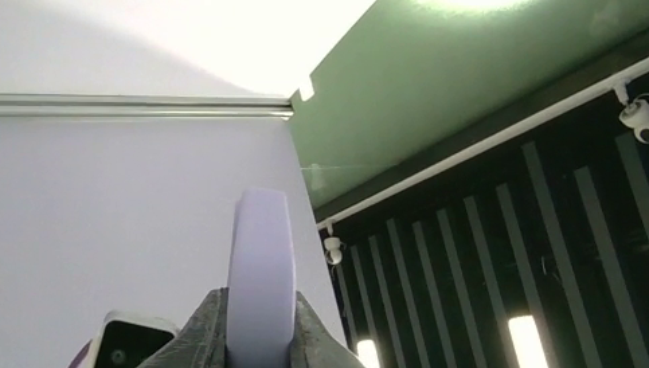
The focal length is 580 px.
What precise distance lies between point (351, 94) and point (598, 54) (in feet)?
2.67

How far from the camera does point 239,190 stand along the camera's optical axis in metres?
1.03

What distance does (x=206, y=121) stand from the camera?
1.04 m

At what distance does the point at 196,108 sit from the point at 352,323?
2201mm

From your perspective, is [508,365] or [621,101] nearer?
[621,101]

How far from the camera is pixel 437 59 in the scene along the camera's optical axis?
1930 millimetres

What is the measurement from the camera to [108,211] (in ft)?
2.93

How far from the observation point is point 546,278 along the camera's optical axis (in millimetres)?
2154

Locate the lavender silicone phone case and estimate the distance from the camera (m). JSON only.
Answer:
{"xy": [260, 288], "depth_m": 0.114}

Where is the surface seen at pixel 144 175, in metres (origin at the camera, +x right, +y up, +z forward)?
(-0.302, 0.014, 0.946)

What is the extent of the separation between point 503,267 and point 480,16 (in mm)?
999

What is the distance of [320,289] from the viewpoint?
41.21 inches

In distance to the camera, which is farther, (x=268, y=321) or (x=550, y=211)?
(x=550, y=211)

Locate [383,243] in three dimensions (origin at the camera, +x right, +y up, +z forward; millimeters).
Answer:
(277, -291, 2811)

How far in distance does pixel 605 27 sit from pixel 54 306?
181.0cm

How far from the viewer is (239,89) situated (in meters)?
1.05

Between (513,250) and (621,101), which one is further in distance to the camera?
(513,250)

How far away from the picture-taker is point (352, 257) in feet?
9.88
